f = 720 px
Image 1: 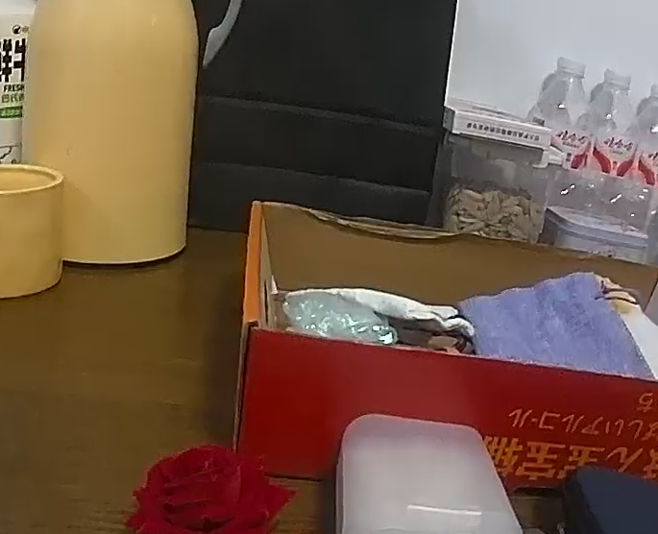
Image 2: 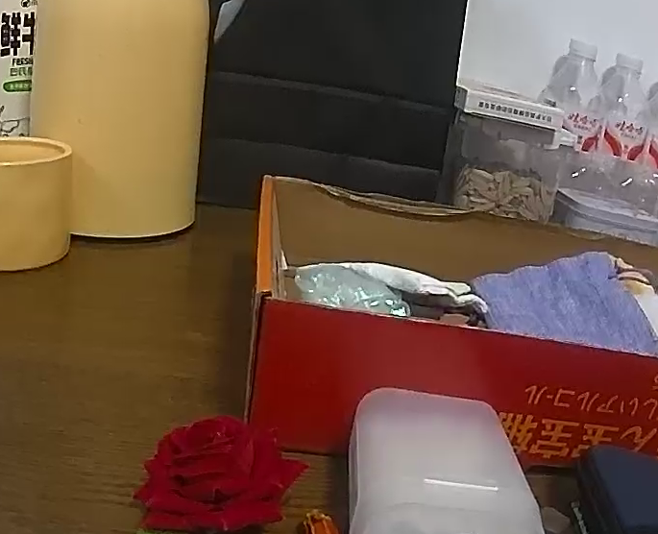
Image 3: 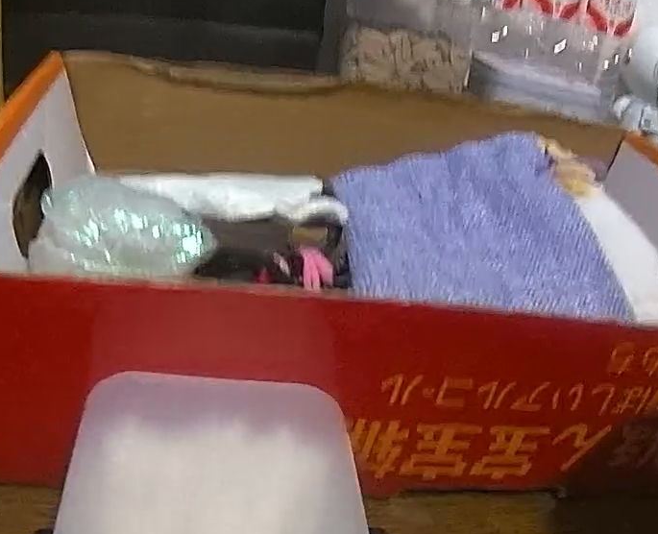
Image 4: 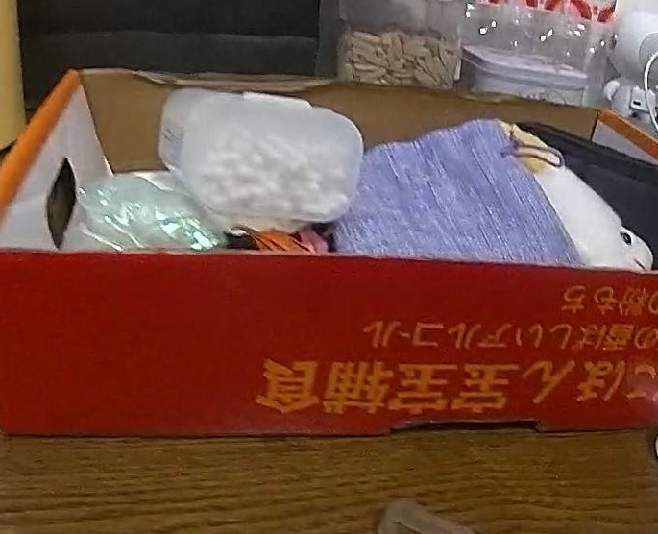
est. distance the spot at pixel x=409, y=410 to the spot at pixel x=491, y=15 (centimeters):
52.3
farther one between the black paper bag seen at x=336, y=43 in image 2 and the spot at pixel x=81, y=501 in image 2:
black paper bag seen at x=336, y=43 in image 2
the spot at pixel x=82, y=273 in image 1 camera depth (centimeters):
51.9
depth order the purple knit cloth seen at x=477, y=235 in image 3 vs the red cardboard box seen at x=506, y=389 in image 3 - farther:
purple knit cloth
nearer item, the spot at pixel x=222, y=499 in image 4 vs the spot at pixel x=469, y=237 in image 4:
spot at pixel x=222, y=499 in image 4
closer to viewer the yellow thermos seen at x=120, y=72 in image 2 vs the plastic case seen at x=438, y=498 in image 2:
plastic case
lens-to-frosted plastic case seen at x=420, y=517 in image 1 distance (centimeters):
22.9
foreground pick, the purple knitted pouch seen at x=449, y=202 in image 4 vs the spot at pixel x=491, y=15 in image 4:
purple knitted pouch seen at x=449, y=202 in image 4
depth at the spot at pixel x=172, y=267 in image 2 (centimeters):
50.2
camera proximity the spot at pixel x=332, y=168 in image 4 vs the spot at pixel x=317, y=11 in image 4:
spot at pixel x=332, y=168 in image 4
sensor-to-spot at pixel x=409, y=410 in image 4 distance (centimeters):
23.3
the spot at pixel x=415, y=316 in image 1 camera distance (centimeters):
36.4
